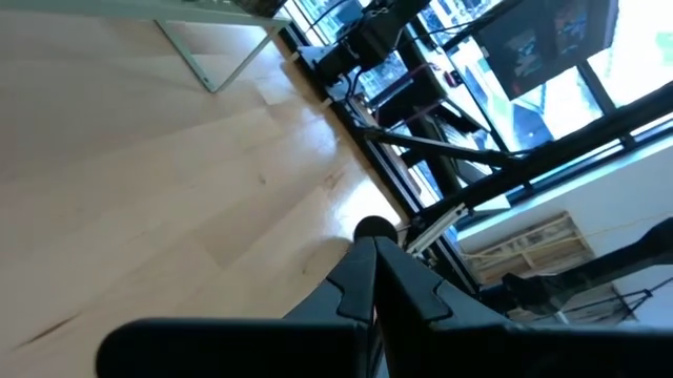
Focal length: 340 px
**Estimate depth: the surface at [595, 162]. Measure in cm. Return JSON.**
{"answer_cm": 308.6}

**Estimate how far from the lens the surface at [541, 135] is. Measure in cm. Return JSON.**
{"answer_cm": 300.2}

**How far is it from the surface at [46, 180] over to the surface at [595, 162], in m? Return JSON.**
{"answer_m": 3.834}

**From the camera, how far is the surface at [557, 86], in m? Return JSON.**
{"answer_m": 2.849}

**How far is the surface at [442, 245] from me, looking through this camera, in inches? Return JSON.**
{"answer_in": 28.9}

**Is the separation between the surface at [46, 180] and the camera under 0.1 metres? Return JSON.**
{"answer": false}

